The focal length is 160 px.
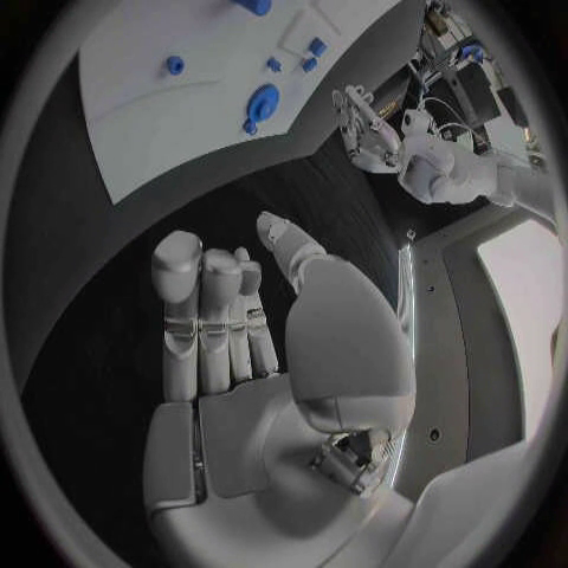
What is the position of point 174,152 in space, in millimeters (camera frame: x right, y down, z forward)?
(-135, -137, 156)

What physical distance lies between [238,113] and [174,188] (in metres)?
0.14

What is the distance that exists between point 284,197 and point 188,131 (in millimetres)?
873

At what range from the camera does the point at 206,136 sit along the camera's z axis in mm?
180

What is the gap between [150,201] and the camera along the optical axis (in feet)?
0.62

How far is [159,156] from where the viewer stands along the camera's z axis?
0.14 meters

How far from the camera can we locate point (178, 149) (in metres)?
0.16

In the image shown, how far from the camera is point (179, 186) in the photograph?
22.1cm

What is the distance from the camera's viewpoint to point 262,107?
18.8 centimetres

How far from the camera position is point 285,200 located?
37.88 inches

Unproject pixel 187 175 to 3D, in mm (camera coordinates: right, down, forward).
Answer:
(-152, -144, 219)

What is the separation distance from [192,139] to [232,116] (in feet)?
0.22

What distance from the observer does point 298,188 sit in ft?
3.56

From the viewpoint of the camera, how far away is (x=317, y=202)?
122.2cm

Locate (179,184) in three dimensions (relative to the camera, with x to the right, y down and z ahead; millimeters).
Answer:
(-165, -132, 217)
